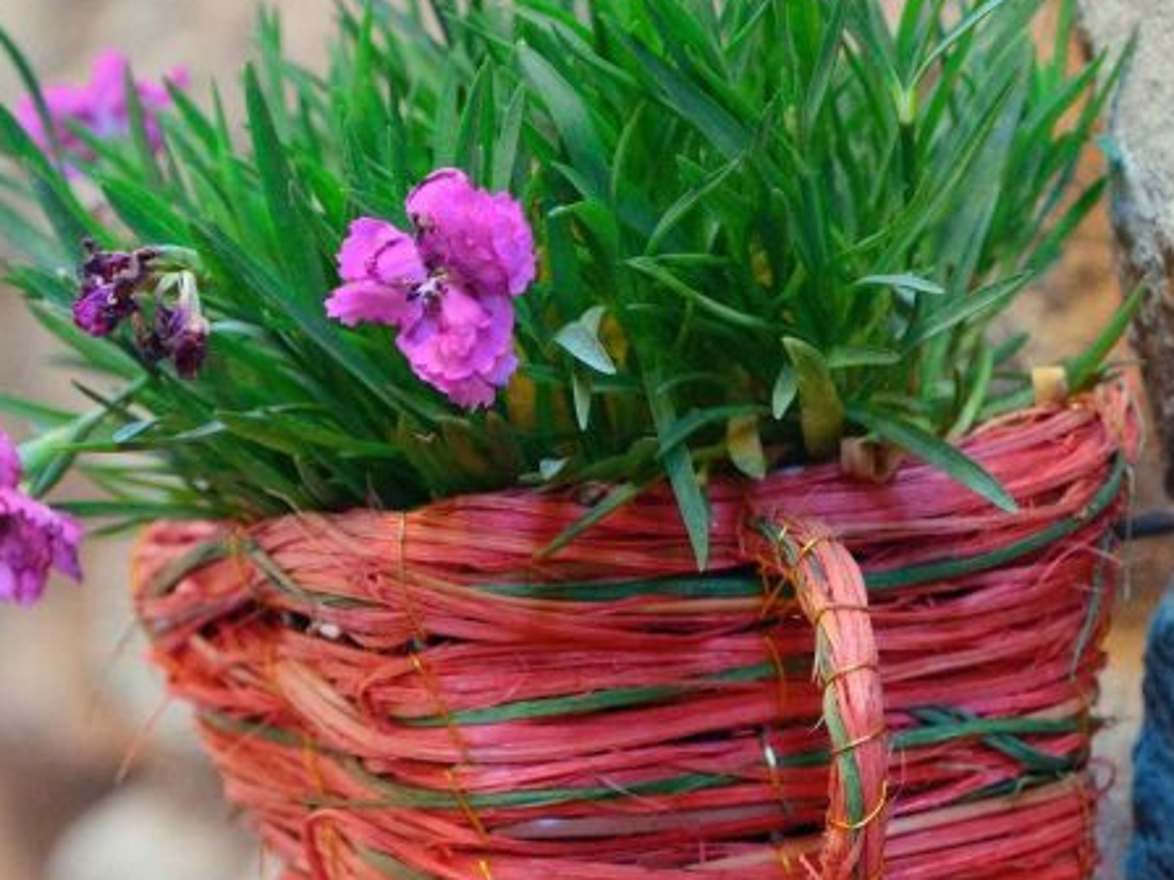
Q1. What's the length of the vector from the green grass-like foliage at (640, 176) to the red woven basket at (677, 865)? No need to be exact.
A1. 4 inches.

Q2. How far is the red woven basket at (677, 865) from me, looking through this camera? No need to be exact.
A2. 26 inches.

